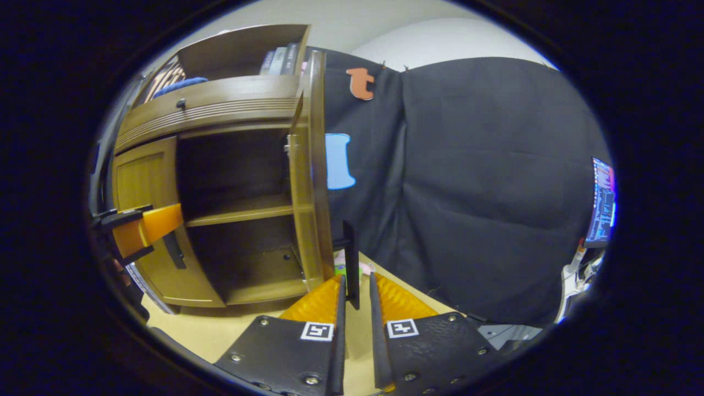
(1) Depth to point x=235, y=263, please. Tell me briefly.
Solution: The range from the camera to point x=235, y=263 is 0.565 m.
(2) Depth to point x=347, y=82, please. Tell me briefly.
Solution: The range from the camera to point x=347, y=82 is 0.764 m.
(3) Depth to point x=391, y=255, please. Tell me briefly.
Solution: The range from the camera to point x=391, y=255 is 1.104 m.
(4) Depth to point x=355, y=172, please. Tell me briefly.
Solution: The range from the camera to point x=355, y=172 is 0.872 m.
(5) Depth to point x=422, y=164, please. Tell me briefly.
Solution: The range from the camera to point x=422, y=164 is 0.892 m.
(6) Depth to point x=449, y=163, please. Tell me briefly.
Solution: The range from the camera to point x=449, y=163 is 0.760 m.
